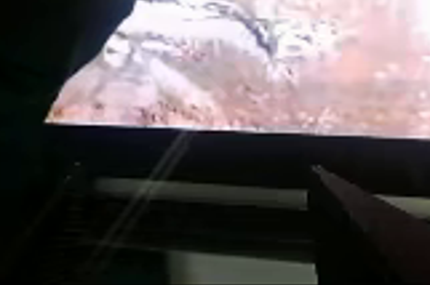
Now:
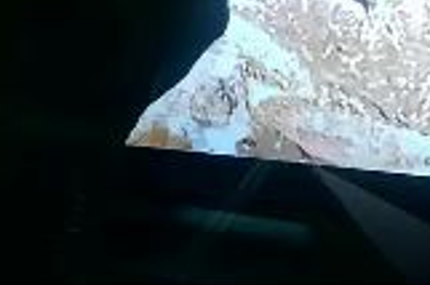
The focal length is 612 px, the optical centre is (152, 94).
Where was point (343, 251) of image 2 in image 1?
on the gripper
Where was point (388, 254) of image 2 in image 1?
on the gripper
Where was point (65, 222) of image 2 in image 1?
on the gripper
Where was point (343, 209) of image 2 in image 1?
on the gripper
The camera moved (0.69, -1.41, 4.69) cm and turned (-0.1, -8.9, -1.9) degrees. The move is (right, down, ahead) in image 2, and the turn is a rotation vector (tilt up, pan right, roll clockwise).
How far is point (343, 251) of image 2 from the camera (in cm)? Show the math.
Match in image 1: it moves with the camera, so can't triangulate
Estimated depth ≈ 14.0 cm
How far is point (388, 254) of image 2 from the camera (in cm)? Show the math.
Match in image 1: it moves with the camera, so can't triangulate
Estimated depth ≈ 11.6 cm
